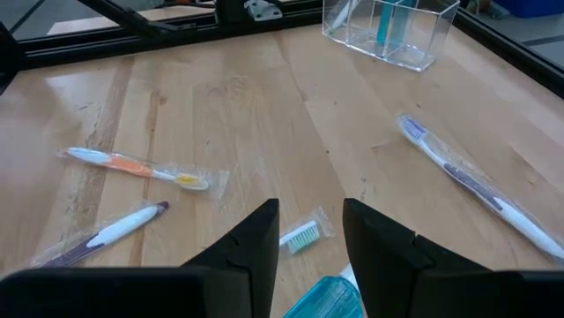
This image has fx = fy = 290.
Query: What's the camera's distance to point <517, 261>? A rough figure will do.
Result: 219 millimetres
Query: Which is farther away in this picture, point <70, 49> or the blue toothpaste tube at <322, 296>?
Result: point <70, 49>
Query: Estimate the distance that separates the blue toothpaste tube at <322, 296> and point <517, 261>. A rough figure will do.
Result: 158 millimetres
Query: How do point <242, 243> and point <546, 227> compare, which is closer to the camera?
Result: point <242, 243>
